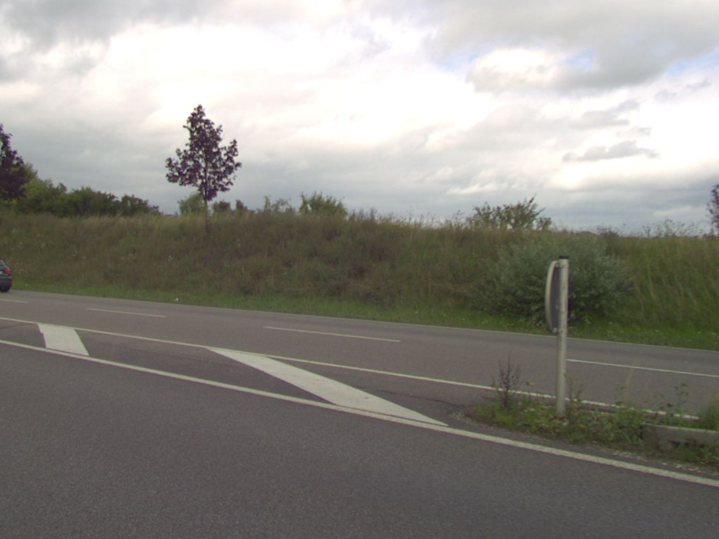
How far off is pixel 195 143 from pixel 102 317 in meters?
14.6

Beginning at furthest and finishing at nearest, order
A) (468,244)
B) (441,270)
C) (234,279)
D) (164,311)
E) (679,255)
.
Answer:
1. (234,279)
2. (468,244)
3. (441,270)
4. (679,255)
5. (164,311)

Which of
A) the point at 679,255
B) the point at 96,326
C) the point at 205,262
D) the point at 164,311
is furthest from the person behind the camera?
the point at 205,262

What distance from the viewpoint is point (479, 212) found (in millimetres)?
28341

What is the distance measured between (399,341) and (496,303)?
755cm

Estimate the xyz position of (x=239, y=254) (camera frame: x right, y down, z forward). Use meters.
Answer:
(-4.90, -0.57, 26.24)

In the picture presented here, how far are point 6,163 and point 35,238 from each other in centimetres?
665

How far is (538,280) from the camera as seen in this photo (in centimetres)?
1740

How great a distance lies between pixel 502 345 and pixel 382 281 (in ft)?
31.0

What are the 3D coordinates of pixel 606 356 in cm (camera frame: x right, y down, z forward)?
(386, 132, 1142)

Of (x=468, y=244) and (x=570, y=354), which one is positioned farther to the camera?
(x=468, y=244)

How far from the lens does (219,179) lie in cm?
2906

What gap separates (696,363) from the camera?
10.8 meters

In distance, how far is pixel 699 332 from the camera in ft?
53.3

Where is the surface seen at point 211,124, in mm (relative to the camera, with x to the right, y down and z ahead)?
(-6634, -6358, 28618)

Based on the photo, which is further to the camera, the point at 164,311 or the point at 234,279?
the point at 234,279

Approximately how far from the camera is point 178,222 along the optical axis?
31931 millimetres

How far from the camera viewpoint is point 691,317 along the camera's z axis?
16.8 meters

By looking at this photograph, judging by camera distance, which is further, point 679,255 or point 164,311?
point 679,255

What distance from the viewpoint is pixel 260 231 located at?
89.6ft

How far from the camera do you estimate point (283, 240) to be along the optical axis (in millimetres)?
26168

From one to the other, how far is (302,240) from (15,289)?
36.4 ft

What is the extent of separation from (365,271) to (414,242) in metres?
2.09
